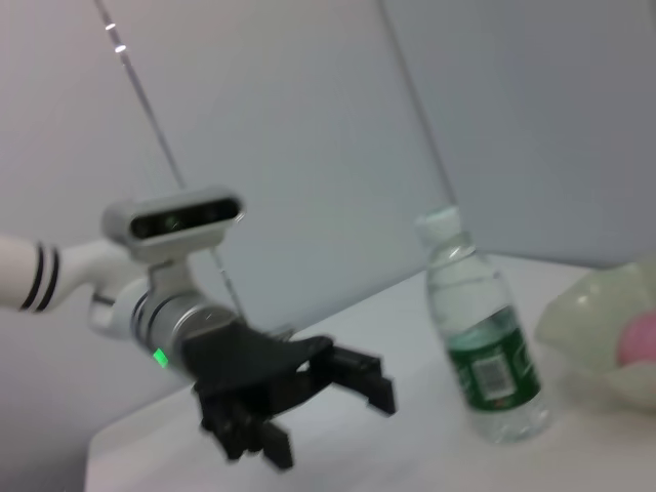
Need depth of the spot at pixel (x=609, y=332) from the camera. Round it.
0.52 m
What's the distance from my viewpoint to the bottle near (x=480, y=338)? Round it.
0.44 m
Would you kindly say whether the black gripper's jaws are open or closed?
The black gripper's jaws are open.
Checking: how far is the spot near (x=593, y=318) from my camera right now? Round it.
0.52 m
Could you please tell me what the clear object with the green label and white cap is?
It is a plastic bottle.
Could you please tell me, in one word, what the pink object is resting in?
Bowl
